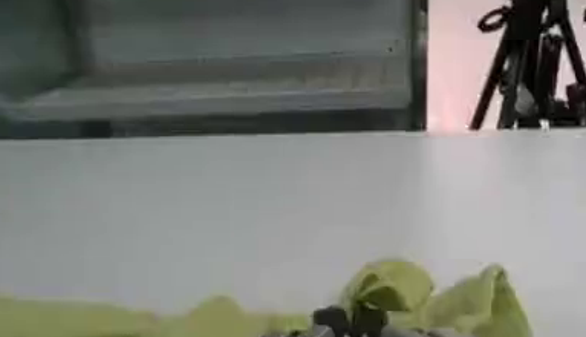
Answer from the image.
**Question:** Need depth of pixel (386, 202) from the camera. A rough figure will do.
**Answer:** Approx. 42 centimetres

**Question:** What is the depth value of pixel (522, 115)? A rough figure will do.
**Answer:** Approx. 102 centimetres

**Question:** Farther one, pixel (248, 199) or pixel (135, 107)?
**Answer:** Pixel (135, 107)

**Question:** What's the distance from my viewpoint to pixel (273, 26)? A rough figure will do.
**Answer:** Approx. 137 centimetres

